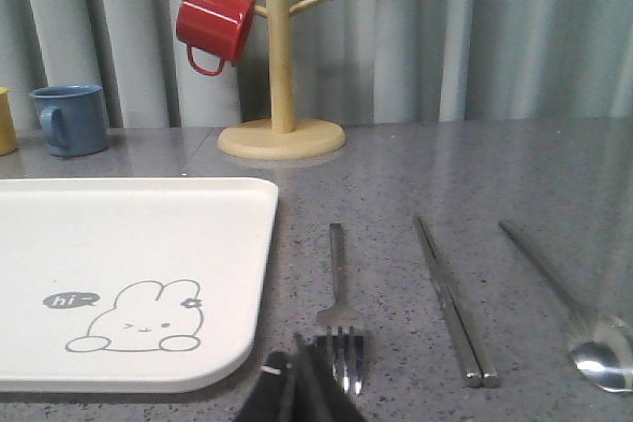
<question>I need to line up with the tray at (x=107, y=270). How far sideways (centimetres)? Format: JSON Positive means left.</question>
<answer>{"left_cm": 11.8}</answer>
<question>State whether the fork at (x=340, y=301) appears left or right of the gripper. Format: JSON</question>
<answer>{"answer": "right"}</answer>
<question>Is the fingertip distance to the spoon at (x=580, y=321) shorter than 50 cm? Format: JSON</question>
<answer>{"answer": true}</answer>
<question>How much further along its pointing direction must the tool tip go to reach the level of the fork at (x=340, y=301) (centimetres)? Format: JSON</question>
<answer>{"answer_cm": 16.4}</answer>
